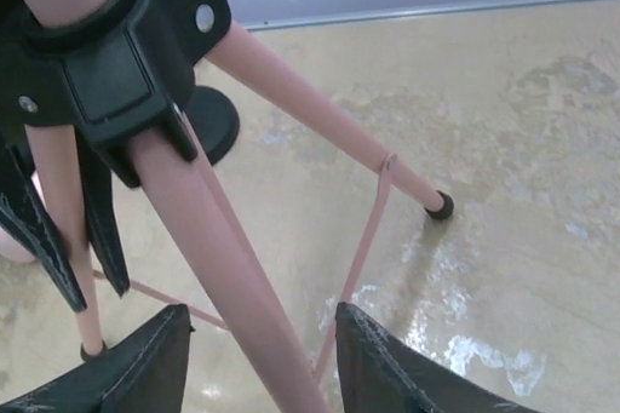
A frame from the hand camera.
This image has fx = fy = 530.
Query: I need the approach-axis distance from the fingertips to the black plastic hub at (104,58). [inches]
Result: 0.9
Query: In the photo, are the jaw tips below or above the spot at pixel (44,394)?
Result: above
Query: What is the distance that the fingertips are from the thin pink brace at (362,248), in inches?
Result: 10.3
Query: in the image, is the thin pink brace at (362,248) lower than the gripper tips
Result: no
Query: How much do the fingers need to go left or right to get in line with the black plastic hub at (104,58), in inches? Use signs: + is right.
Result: -1.3
